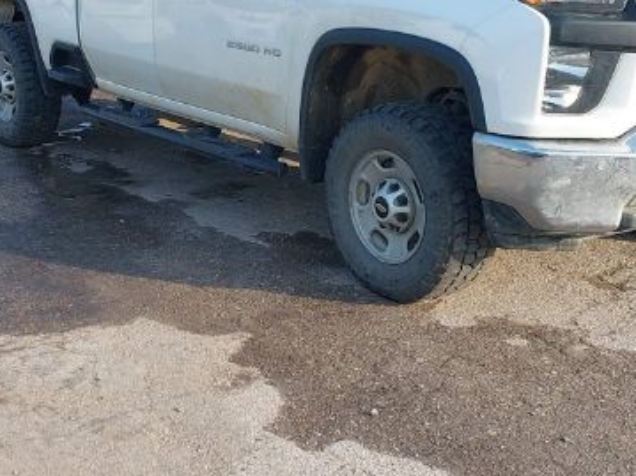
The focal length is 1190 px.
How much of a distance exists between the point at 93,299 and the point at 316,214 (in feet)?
5.82

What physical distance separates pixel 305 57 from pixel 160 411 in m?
1.89

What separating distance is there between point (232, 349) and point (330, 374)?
470mm

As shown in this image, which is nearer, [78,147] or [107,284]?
[107,284]

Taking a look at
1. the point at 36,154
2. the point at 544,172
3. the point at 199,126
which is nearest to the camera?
the point at 544,172

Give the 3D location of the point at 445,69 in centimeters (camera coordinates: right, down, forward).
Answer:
(56, -75, 531)

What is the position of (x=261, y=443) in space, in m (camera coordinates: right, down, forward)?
(-0.20, 0.71, 4.16)

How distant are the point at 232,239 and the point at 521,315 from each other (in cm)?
172

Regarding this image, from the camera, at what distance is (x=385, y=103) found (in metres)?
5.36

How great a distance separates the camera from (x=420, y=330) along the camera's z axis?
515 cm

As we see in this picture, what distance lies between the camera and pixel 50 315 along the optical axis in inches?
207

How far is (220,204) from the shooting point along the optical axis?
23.1 feet

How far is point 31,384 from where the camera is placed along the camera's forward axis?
4562mm

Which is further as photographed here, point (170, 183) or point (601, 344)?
point (170, 183)

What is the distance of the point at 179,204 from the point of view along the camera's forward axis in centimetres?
702

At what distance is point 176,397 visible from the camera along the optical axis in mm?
4488

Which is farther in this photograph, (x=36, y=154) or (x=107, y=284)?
(x=36, y=154)

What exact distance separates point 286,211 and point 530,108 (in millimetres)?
2558

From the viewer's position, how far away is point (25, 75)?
25.4ft

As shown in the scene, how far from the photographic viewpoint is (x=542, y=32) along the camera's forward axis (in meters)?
4.47

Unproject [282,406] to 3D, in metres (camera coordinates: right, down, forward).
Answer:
(-0.13, 0.62, 4.44)

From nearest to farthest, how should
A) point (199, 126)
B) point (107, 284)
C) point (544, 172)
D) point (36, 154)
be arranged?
1. point (544, 172)
2. point (107, 284)
3. point (199, 126)
4. point (36, 154)

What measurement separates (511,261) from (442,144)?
4.18 feet
